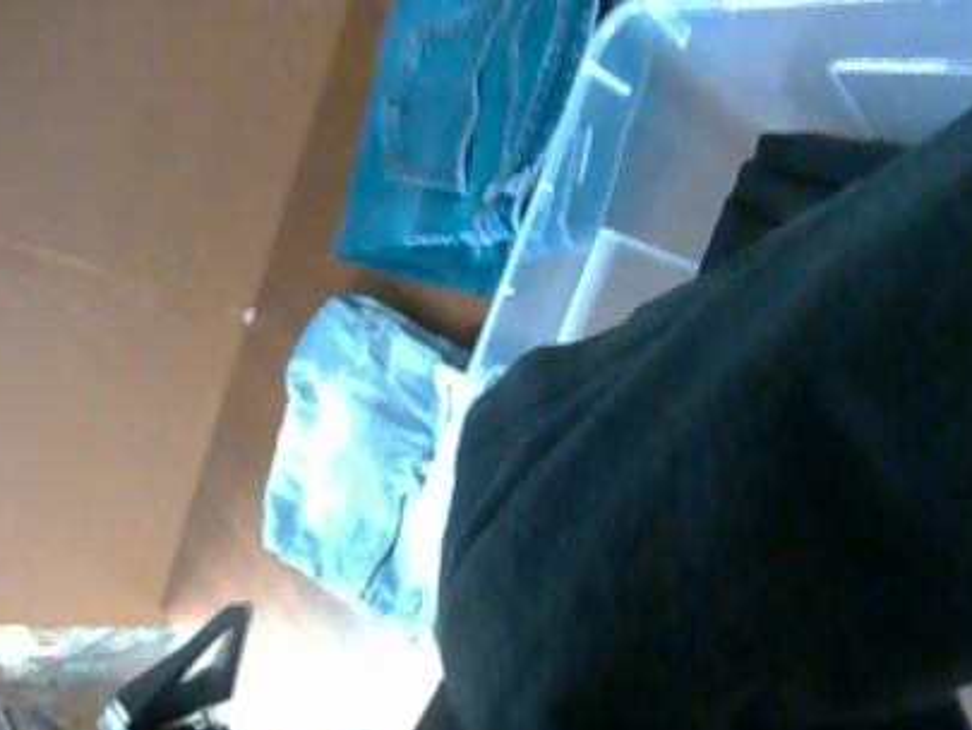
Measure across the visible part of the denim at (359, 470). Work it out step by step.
Real size: about 25.0 cm
Opposite edges: (343, 602), (380, 304)
Size in pixels = sqrt((380 - 343)^2 + (602 - 304)^2) = 300 px
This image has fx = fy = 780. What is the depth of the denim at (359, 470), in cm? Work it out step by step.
Depth = focal length * real size / size in pixels = 780 * 25.0 / 300 = 65.0 cm
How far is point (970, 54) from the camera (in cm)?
25.8
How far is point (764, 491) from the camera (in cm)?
7.7
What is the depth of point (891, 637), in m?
0.08
